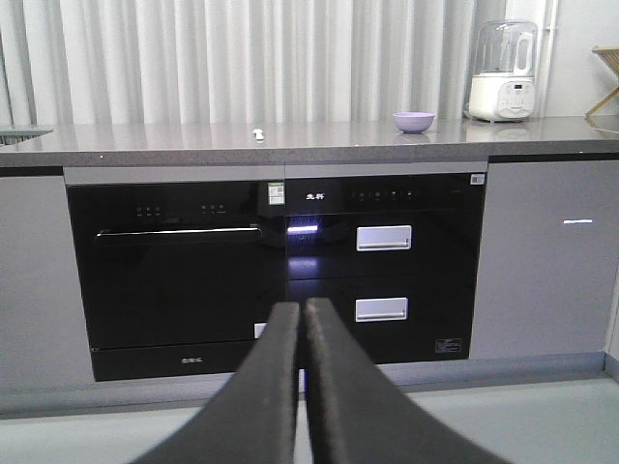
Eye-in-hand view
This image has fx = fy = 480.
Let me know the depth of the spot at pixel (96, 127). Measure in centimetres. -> 176.3
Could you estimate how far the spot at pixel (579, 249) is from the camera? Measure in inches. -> 58.3
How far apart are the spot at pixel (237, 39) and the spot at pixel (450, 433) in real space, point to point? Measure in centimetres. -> 189.9
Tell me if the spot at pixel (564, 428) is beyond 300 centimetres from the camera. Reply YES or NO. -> NO.
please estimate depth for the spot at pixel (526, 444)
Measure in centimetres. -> 135.7
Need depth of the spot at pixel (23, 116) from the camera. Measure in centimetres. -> 185.5
